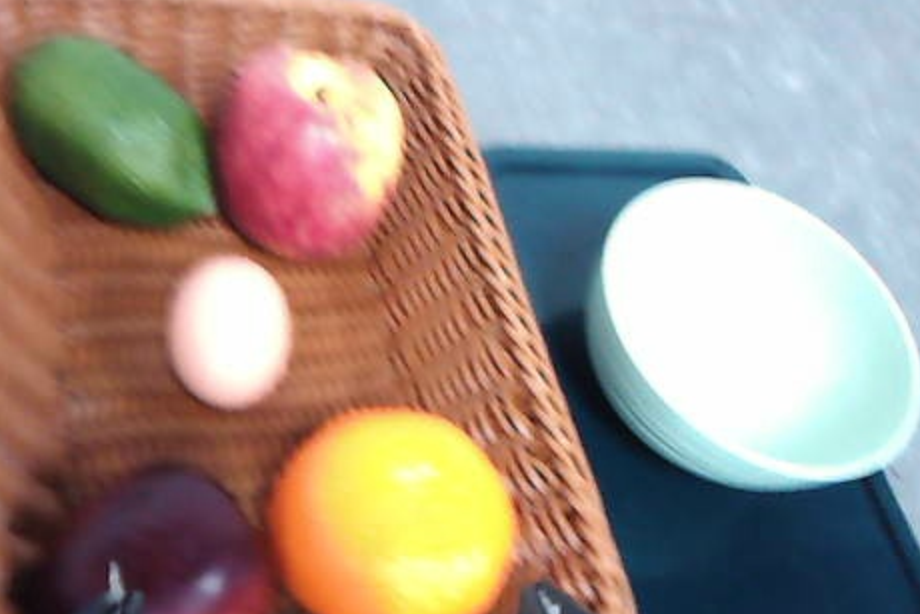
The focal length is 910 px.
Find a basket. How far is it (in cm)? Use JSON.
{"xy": [61, 397], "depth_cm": 31.8}
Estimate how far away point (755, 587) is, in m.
0.371
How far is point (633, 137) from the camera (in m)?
0.487
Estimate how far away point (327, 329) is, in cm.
36.6
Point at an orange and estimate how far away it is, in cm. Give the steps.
Pixel: (389, 511)
Edges: (311, 612), (477, 446)
Size in pixels = sqrt((477 - 311)^2 + (612 - 446)^2) = 235 px
Actual size: about 7.3 cm
Depth = focal length * actual size / size in pixels = 910 * 7.3 / 235 = 28.3 cm
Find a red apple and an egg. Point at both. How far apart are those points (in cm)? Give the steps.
Red apple: at (309, 137), depth: about 31.8 cm
Egg: at (229, 337), depth: about 30.7 cm
Offset across the image: about 7.6 cm
Depth offset = 31.8 - 30.7 = 1.1 cm
Distance = sqrt(offset across the image^2 + depth offset^2) = sqrt(7.6^2 + 1.1^2) = 7.7 cm
